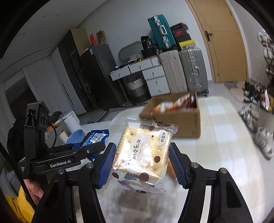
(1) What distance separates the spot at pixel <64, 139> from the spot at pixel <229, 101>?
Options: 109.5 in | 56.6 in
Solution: 56.6 in
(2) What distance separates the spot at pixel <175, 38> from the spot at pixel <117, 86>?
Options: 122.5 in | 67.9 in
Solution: 67.9 in
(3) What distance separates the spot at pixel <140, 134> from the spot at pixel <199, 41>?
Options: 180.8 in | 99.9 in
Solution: 99.9 in
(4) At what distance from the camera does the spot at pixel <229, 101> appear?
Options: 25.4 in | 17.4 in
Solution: 17.4 in
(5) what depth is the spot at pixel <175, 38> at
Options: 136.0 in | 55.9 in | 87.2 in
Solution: 55.9 in
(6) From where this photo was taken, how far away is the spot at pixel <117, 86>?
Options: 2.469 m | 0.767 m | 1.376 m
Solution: 2.469 m
